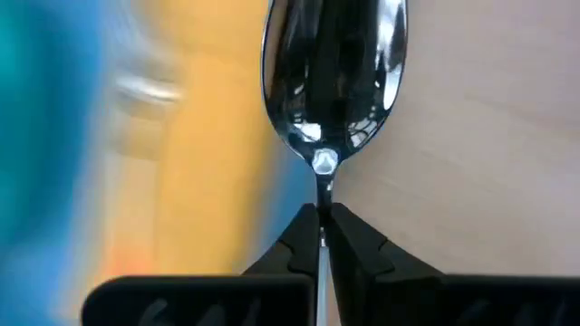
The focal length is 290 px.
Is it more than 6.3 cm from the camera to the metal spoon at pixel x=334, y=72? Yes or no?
yes
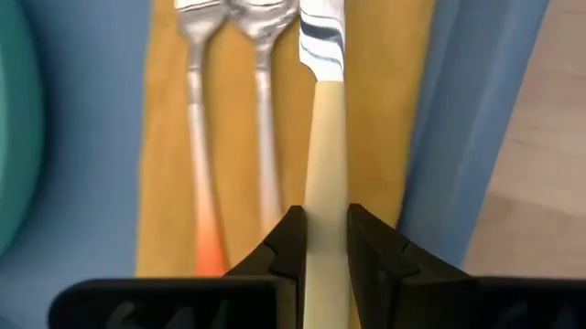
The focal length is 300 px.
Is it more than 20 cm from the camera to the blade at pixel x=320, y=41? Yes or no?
no
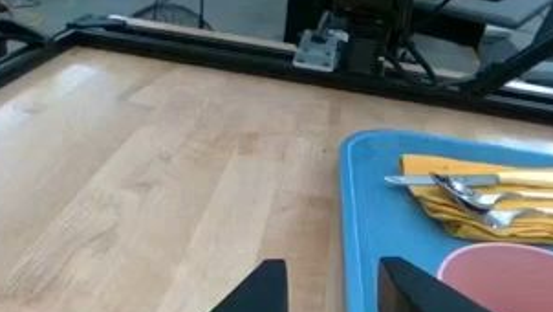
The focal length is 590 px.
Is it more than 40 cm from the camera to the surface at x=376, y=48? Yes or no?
yes
